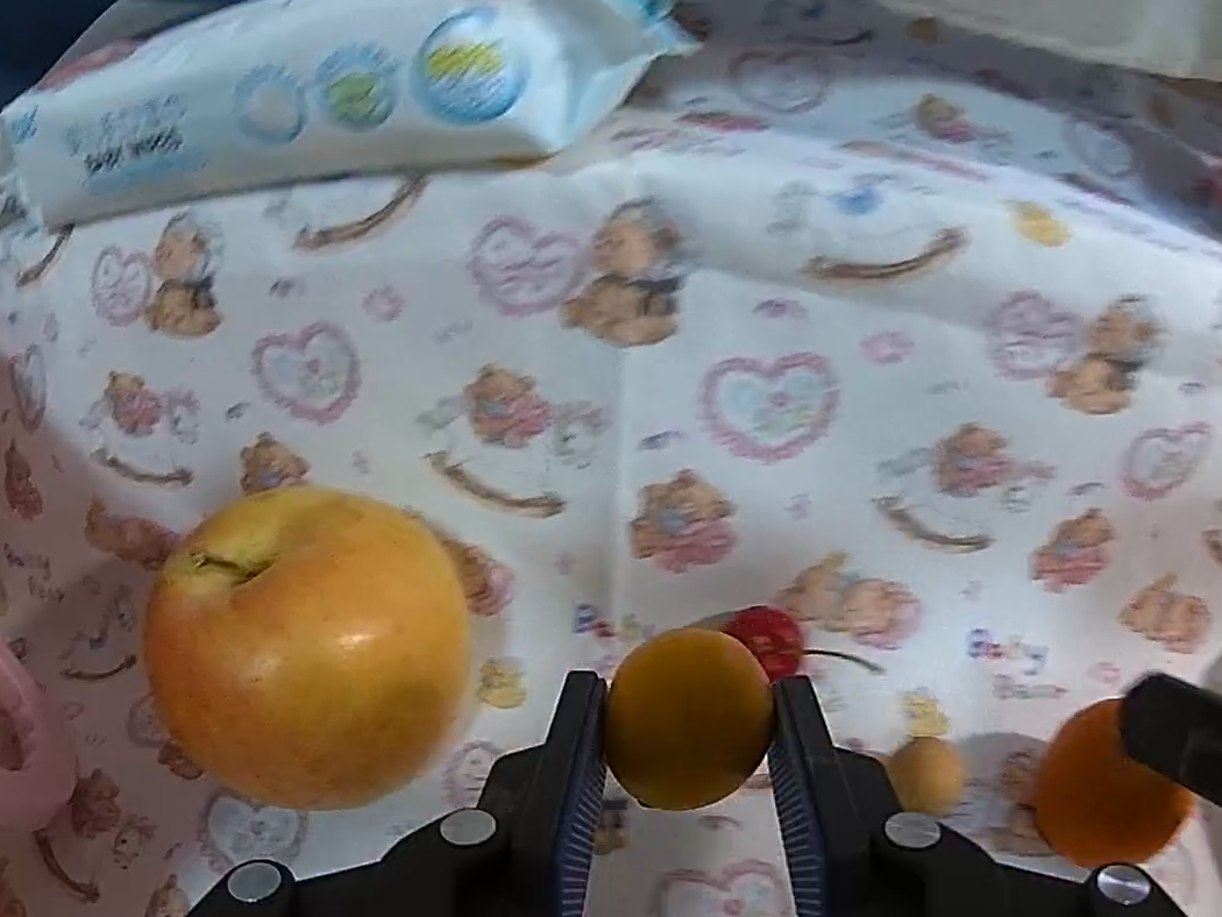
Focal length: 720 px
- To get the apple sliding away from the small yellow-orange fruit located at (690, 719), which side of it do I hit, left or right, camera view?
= right
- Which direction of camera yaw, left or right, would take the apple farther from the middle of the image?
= right
